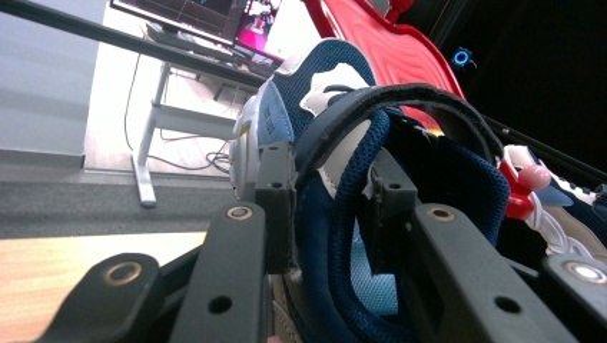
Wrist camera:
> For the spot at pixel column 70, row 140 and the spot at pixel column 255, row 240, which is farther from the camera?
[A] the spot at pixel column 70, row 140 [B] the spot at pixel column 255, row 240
[A]
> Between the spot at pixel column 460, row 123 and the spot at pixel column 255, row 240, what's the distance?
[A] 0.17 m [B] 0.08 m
[B]
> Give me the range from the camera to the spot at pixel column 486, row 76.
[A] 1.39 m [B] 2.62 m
[A]
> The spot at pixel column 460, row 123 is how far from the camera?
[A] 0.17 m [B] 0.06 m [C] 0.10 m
[C]
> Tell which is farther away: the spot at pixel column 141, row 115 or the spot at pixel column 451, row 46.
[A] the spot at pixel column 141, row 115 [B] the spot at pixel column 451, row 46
[A]
